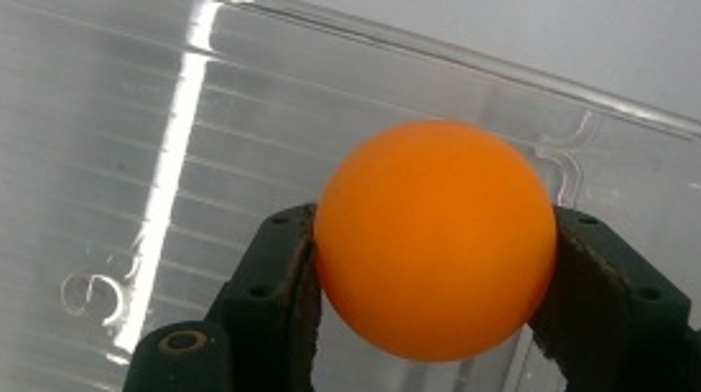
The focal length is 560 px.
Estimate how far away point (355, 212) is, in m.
0.08
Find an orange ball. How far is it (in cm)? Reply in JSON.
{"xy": [426, 271], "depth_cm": 7.0}
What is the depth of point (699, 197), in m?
0.16
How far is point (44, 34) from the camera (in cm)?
15.6
